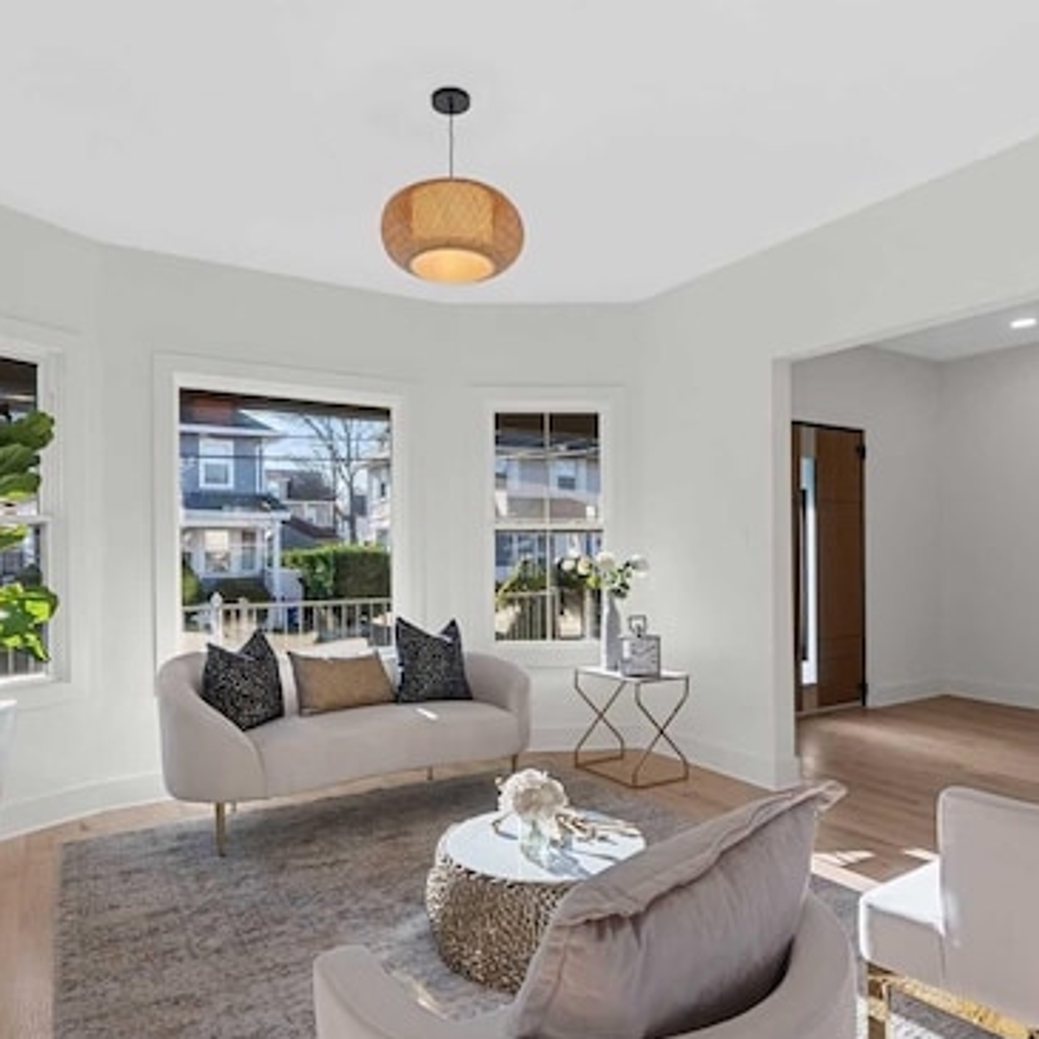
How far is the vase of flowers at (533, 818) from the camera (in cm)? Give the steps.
Edges: (537, 768), (537, 855)
Physical size ≈ 27.2 cm
Size in the image = 855 − 768 = 87 px
Focal length ≈ 860 px
Depth = focal length × physical size / size in the image = 860 × 27.2 / 87 = 268.9 cm
